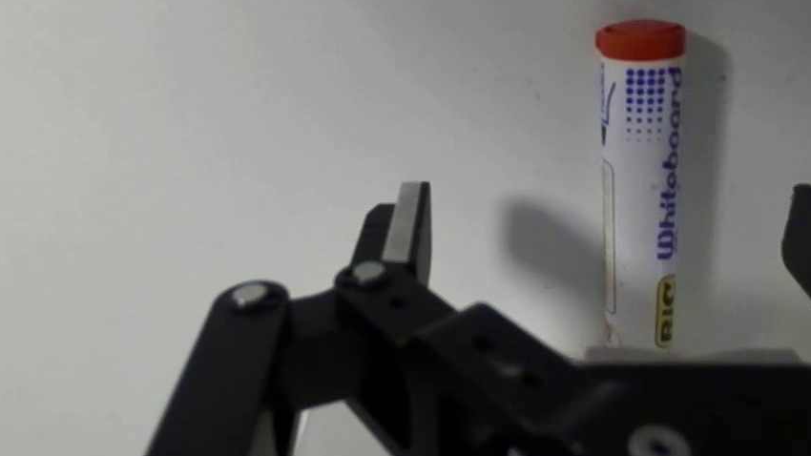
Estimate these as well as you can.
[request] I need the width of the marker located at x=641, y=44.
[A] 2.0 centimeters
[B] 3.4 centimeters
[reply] A
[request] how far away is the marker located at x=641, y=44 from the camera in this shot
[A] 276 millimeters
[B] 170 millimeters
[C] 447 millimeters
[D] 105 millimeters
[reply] B
